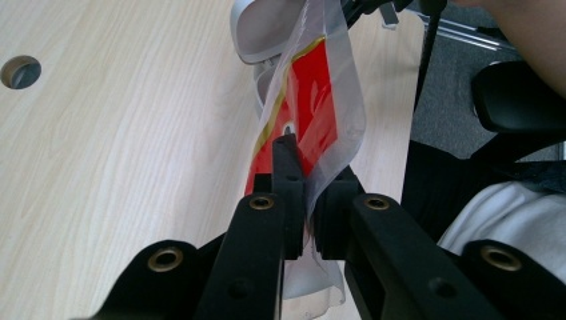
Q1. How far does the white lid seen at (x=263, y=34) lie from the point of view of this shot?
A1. 264 mm.

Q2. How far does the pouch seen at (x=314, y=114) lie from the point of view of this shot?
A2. 99 mm.

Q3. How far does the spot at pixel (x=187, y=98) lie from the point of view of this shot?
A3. 379 mm.

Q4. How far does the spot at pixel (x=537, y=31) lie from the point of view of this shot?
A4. 274 mm.

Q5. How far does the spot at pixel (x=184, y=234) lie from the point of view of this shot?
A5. 336 mm.

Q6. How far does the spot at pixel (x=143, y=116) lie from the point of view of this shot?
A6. 369 mm.

